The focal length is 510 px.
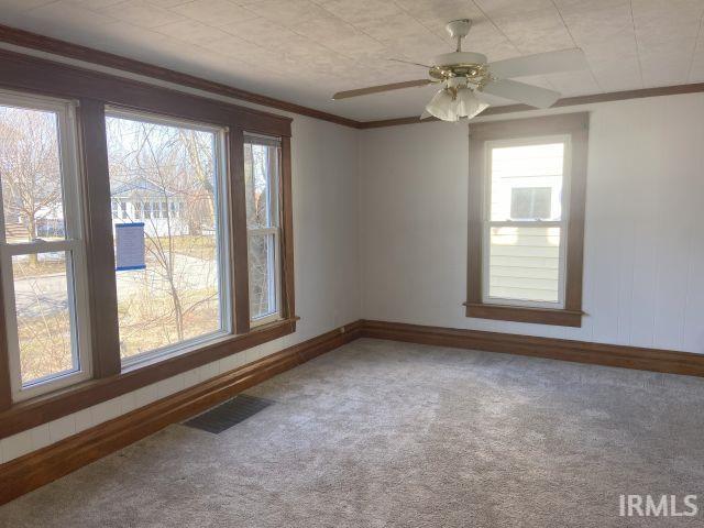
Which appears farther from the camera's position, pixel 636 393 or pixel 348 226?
pixel 348 226

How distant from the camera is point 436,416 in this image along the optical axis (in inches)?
139

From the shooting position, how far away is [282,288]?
4562 millimetres

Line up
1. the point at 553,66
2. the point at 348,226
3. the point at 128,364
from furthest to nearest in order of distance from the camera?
the point at 348,226, the point at 128,364, the point at 553,66

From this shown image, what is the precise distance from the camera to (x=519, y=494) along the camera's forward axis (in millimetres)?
2566

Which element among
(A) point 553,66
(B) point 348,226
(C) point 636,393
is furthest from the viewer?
(B) point 348,226

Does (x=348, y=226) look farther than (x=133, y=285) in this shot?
Yes

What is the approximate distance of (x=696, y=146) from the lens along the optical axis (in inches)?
161

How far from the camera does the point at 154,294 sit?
346 centimetres

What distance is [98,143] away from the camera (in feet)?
9.66

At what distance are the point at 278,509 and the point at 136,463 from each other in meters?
0.99

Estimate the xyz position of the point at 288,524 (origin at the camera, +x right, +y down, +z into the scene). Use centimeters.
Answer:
(-29, 121, 236)

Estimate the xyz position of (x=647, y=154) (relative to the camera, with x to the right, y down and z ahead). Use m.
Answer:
(2.49, -0.92, 4.28)

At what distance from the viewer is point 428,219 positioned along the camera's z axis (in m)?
5.32

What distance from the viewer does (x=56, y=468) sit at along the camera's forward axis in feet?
9.09

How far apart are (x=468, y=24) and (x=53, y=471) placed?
126 inches

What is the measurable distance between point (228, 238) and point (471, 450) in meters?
2.31

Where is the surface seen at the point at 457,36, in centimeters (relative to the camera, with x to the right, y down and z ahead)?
(55, -119, 267)

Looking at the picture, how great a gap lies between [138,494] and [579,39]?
3.41m

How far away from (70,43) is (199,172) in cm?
118

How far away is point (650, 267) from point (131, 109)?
4212 millimetres

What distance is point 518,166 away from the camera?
15.8 ft
